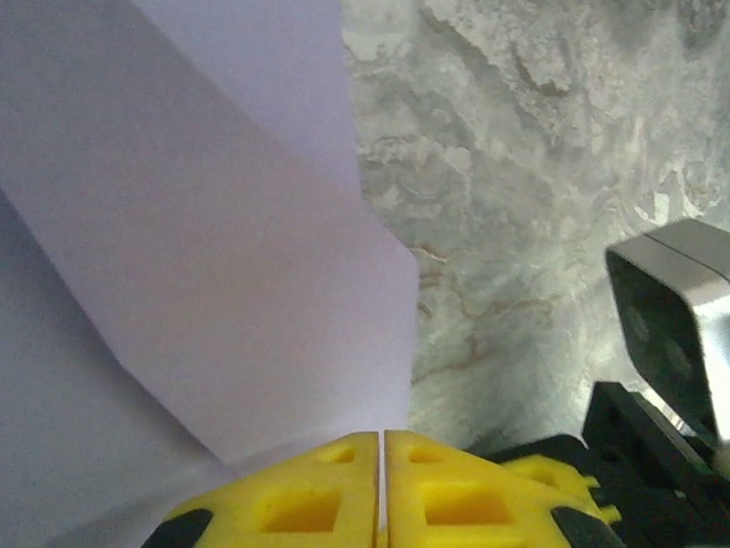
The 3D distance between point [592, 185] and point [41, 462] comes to 0.199 m.
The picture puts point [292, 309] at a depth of 0.104 m.
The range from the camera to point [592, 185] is 0.200 m.
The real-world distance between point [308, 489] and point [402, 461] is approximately 0.015 m.
